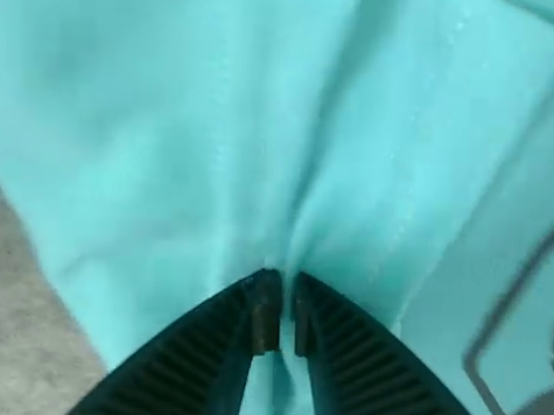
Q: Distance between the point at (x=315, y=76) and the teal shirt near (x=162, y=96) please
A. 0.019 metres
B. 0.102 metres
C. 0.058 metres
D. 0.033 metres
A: D
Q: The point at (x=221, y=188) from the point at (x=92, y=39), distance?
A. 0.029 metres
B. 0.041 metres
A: B
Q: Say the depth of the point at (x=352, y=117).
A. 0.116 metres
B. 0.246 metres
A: A
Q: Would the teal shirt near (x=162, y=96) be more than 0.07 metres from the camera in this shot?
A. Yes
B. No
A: A
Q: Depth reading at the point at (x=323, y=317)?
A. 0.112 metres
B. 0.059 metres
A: A
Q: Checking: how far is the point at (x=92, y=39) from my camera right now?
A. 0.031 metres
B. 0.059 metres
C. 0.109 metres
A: C
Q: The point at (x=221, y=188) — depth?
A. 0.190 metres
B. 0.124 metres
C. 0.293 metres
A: B
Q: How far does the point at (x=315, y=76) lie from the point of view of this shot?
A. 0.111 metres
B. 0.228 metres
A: A
